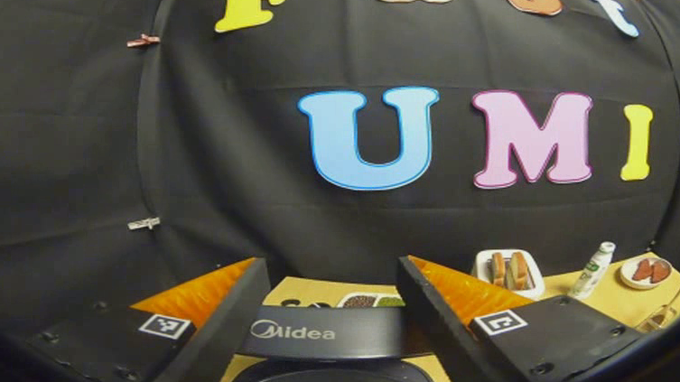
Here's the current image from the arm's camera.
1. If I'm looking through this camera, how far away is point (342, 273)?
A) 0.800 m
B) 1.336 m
A)
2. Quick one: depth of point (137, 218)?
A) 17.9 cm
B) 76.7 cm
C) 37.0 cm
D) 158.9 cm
B)
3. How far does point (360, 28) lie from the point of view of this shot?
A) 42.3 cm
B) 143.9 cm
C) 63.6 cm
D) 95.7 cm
C)
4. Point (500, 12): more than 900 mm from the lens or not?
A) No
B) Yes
A)
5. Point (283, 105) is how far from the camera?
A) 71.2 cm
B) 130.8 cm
A)
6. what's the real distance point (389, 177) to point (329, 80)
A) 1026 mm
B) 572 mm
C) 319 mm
C)
